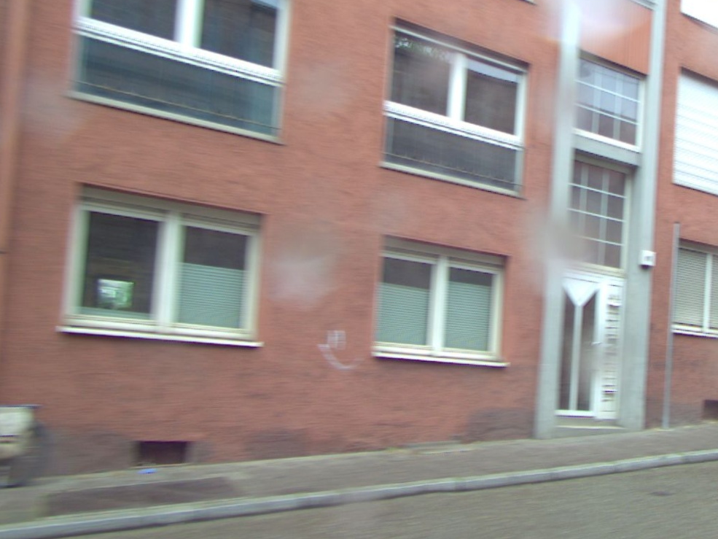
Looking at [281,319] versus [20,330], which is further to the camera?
[281,319]

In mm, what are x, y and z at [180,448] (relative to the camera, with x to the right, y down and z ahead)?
(-1973, 1939, 8194)

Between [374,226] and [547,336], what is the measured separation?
3039 mm

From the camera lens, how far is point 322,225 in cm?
889

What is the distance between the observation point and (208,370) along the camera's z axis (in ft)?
27.1

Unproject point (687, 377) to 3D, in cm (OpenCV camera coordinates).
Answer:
(547, 171, 1135)

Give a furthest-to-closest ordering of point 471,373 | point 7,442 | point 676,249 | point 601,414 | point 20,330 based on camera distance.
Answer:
point 676,249
point 601,414
point 471,373
point 20,330
point 7,442

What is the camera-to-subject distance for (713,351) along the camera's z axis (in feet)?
38.2

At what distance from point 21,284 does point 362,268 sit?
3.70 m

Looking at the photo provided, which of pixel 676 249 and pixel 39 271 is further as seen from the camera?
pixel 676 249

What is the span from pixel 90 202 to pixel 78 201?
0.11 meters

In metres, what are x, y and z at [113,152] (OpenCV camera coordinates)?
(-2.54, -1.16, 8.02)

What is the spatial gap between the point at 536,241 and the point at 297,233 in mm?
3593

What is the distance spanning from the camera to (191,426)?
8.16 meters

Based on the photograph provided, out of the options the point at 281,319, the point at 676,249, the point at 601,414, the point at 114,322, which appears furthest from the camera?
the point at 676,249

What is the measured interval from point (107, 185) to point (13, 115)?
3.41ft

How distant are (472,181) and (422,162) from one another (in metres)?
0.80

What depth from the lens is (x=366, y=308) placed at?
9.07m

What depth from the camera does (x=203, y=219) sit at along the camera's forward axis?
857 centimetres

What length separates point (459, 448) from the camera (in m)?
8.86

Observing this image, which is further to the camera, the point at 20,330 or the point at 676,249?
the point at 676,249

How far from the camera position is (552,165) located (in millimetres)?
10337

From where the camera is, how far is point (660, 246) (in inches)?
443
